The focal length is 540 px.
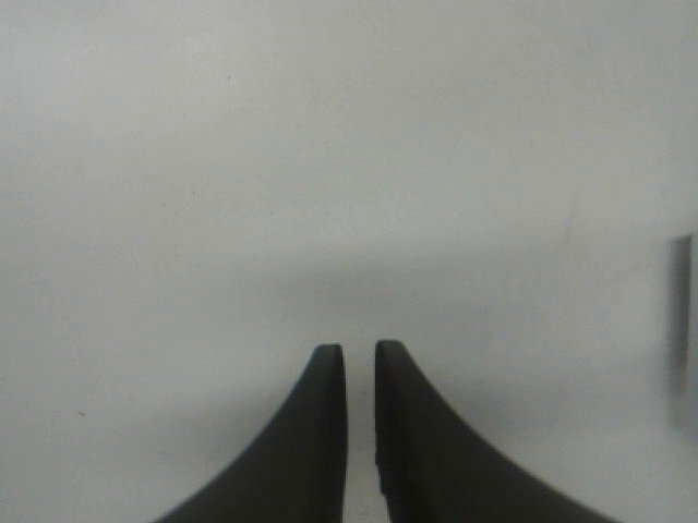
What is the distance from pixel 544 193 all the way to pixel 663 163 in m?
0.06

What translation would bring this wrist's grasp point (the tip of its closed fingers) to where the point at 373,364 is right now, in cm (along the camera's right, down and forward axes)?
(1.0, 2.1, 11.5)

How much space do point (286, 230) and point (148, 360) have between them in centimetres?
7.6

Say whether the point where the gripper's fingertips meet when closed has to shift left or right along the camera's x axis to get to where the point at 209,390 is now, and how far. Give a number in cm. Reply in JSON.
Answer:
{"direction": "left", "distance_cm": 5.7}

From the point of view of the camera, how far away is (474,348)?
0.24 m

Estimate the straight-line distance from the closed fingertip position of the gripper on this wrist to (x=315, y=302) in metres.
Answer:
0.11

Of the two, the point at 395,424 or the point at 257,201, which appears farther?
the point at 257,201

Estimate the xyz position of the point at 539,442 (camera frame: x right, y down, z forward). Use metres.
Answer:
(0.090, 0.095, 0.261)

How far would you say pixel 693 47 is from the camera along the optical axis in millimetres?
238

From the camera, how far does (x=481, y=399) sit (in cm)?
24.9

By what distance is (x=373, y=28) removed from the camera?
0.694 ft

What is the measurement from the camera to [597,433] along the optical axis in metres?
0.27

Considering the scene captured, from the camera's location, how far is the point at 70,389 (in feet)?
0.71

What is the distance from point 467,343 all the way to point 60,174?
17.9cm

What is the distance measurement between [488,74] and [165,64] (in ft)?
0.42

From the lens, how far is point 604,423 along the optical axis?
0.27m

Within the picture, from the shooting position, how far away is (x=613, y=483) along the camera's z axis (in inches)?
10.84

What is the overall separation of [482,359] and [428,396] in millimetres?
160

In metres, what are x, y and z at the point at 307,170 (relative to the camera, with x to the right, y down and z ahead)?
(-0.017, -0.029, 0.215)

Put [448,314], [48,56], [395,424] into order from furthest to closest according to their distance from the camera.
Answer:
1. [448,314]
2. [48,56]
3. [395,424]

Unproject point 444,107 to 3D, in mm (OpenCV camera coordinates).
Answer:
(39, -55, 222)

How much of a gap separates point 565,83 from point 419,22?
6.8 centimetres

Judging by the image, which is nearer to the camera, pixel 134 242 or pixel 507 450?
pixel 134 242

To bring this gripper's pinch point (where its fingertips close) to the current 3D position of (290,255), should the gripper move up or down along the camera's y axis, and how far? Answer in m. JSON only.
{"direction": "up", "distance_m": 0.026}

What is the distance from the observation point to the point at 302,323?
226 millimetres

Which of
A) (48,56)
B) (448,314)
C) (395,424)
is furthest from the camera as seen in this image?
(448,314)

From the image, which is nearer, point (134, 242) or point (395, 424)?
point (395, 424)
